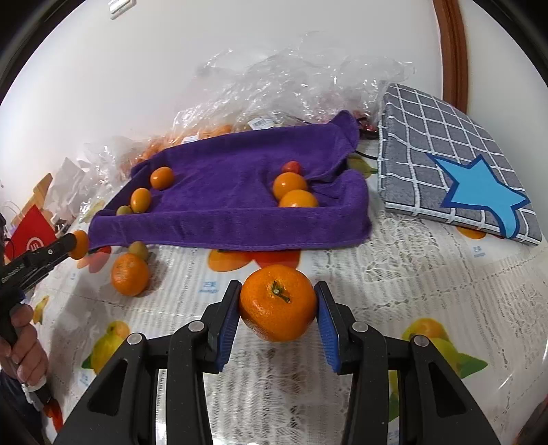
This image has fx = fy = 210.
i need the depth for the green stem at [276, 289]
Use inches. Roughly is fine. 4
Let me check the distance from the small green-yellow fruit at [139, 249] to the green stem at [276, 289]. Use inches. Roughly is fine. 7
I need to know which is nearer the camera, the loose mandarin at [130, 273] or the towel at [222, 191]. loose mandarin
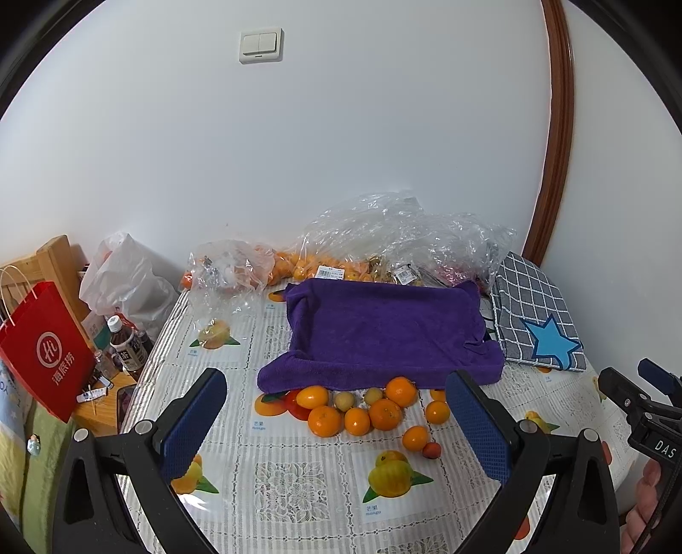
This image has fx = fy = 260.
i need the depth for the point at [463, 457]
Use inches. Roughly is fine. 10
Let me check the distance from the purple towel at [383, 336] to the table at [298, 477]. Use inches. Roughly is fine. 10
I need to know which is nearer the camera, the purple towel at [383, 336] or the table at [298, 477]. table
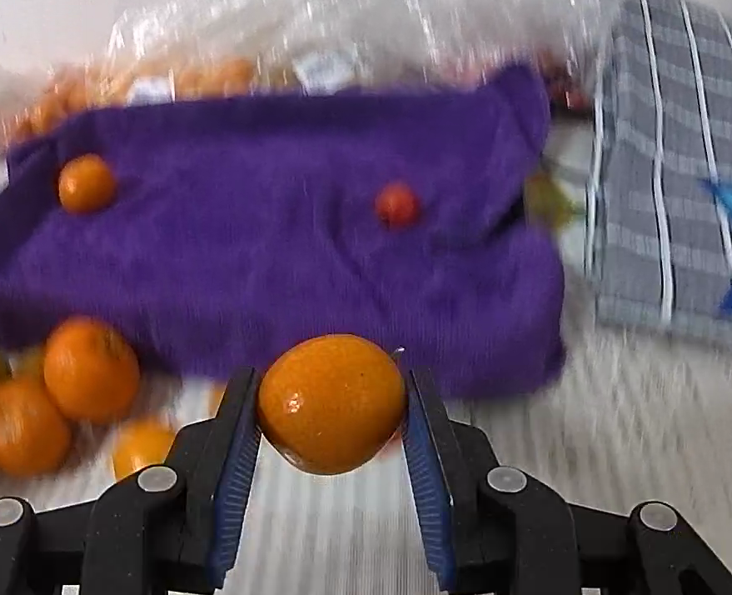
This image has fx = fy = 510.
i need the depth for the purple towel at [256, 269]
Use inches. Roughly is fine. 10
Let me check the distance from the bench at [697, 461] to the point at [192, 555]. Use inches. Roughly is fine. 7
I need to know which is nearer the camera, the bench at [697, 461] or the point at [0, 372]. bench at [697, 461]
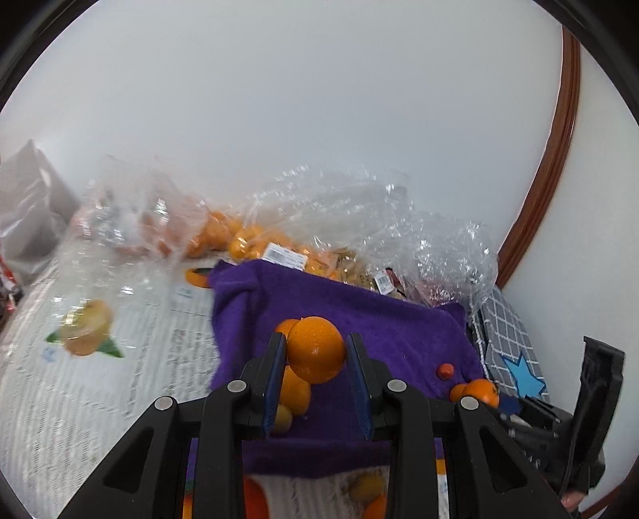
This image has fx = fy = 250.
i need the depth for the orange at [316, 349]
Use inches. Roughly is fine. 4
Let me check the distance from the point at [278, 319] to the orange at [316, 349]. Use inches. Roughly is fine. 6
I need to know which is nearer the camera, the point at [171, 372] or the purple towel at [380, 319]. point at [171, 372]
